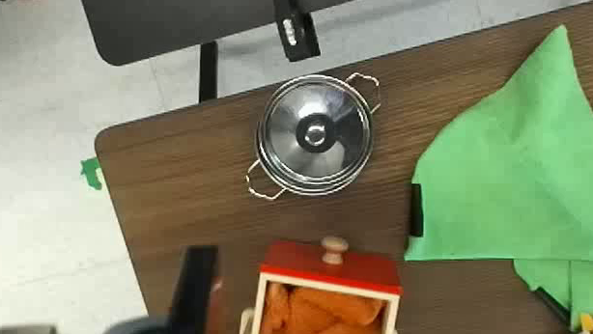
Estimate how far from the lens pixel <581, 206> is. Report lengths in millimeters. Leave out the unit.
585
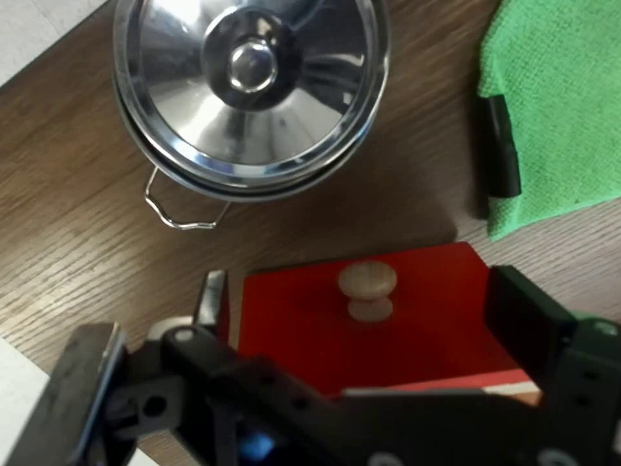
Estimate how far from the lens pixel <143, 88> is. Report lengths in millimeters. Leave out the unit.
182
